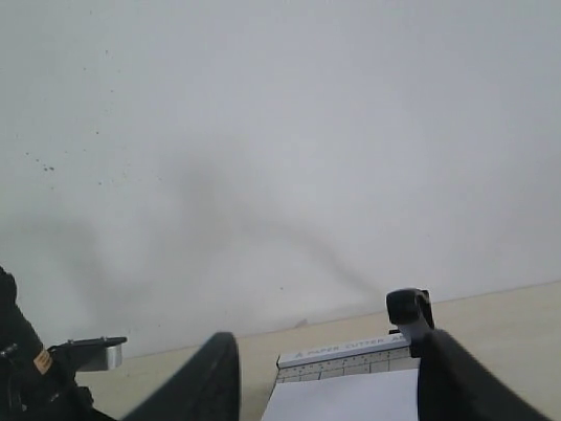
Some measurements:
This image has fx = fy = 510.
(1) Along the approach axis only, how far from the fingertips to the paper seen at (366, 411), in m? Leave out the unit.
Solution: 0.306
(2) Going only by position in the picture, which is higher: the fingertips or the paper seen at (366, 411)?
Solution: the fingertips
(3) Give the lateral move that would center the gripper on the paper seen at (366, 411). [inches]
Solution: right by 1.5
